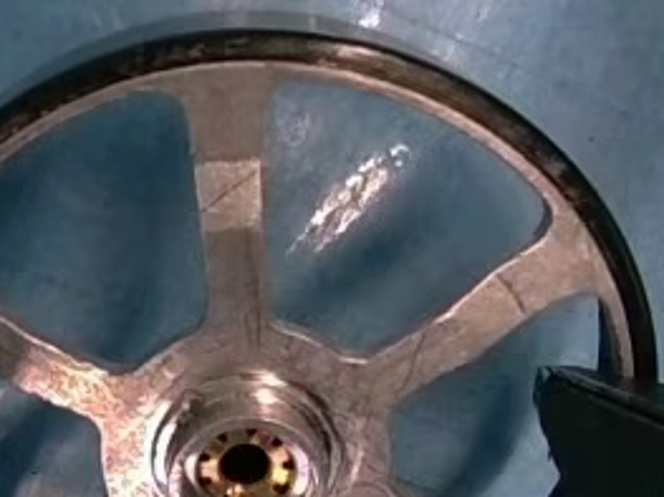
I'd like the distance from the camera to the dark round spoked rotor located at (x=246, y=470). Answer in cm.
Answer:
10.3 centimeters
Estimate the camera's range to the surface at (x=281, y=384). Answer in cm.
Answer:
10.2 centimeters
Checking: how far is the surface at (x=604, y=450) from my camera right now, in cm?
Answer:
9.7 centimeters
